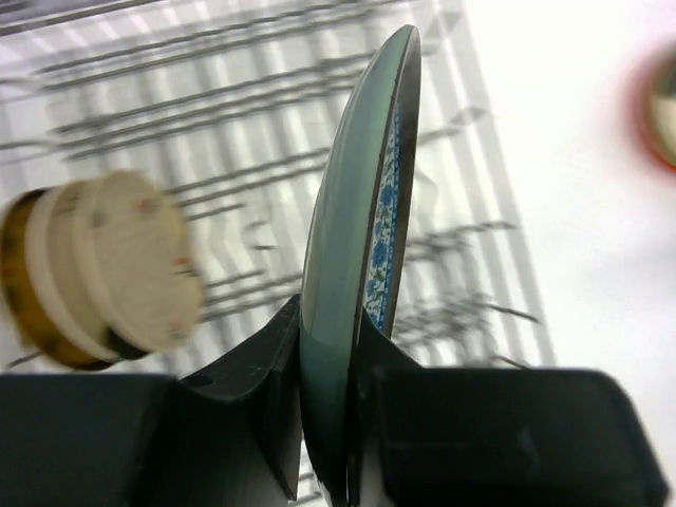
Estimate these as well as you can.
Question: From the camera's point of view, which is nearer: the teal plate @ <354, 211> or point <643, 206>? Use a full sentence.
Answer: Depth-wise, of the teal plate @ <354, 211> and point <643, 206>, the nearer is the teal plate @ <354, 211>.

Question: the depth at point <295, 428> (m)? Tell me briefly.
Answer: The depth at point <295, 428> is 0.103 metres.

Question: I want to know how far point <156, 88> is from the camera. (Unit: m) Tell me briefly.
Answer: The depth at point <156, 88> is 0.399 metres.

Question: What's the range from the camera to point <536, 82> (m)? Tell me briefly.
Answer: Point <536, 82> lies at roughly 0.437 metres from the camera.

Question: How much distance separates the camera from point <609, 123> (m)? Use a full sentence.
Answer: Relative to the camera, point <609, 123> sits at a depth of 0.444 metres.

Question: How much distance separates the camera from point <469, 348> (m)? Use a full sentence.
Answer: The distance from the camera to point <469, 348> comes out to 0.429 metres.

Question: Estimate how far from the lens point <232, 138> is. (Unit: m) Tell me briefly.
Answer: Point <232, 138> appears at a camera distance of 0.406 metres.

